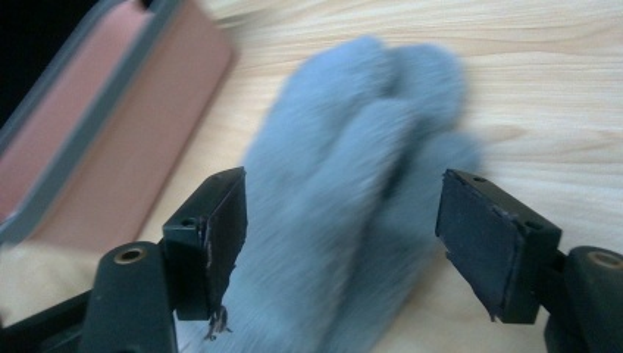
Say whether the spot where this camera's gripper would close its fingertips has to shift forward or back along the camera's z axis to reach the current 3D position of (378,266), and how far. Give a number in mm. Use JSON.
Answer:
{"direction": "forward", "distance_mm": 39}

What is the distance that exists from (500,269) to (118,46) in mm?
469

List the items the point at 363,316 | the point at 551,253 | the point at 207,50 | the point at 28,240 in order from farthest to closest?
the point at 207,50 → the point at 28,240 → the point at 363,316 → the point at 551,253

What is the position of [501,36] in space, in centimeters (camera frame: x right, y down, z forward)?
(11.4, -8.4, 19.0)

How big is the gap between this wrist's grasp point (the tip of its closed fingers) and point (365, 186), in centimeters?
4.7

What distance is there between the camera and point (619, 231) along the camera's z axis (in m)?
0.125

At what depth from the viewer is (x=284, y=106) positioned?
21.2cm

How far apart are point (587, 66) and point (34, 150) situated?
47.9 cm

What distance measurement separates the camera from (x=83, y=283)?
0.969 ft

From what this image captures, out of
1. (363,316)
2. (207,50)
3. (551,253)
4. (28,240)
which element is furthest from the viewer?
(207,50)

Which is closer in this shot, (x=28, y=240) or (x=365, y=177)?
(x=365, y=177)

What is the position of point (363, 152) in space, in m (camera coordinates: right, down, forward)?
(0.027, -0.012, 0.165)

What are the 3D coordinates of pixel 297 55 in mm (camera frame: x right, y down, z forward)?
(-12, -108, 286)

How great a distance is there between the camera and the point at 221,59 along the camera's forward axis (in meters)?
0.318

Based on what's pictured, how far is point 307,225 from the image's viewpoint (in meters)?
0.164

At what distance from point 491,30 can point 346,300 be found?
0.182 m

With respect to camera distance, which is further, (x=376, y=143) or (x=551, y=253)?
(x=376, y=143)

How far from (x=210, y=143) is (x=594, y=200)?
0.267 meters

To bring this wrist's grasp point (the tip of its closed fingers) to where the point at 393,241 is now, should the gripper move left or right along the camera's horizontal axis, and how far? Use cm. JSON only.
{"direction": "right", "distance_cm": 3.1}

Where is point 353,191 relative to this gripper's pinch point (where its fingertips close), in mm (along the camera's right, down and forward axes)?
(12, 1, 46)

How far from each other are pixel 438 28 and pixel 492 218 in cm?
18.4

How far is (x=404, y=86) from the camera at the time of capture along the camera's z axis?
19.3cm

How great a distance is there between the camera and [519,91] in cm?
17.0

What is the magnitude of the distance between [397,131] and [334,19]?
169mm

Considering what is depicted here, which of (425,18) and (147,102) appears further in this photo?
(147,102)

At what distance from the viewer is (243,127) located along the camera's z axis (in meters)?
0.278

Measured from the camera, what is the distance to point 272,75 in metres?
0.290
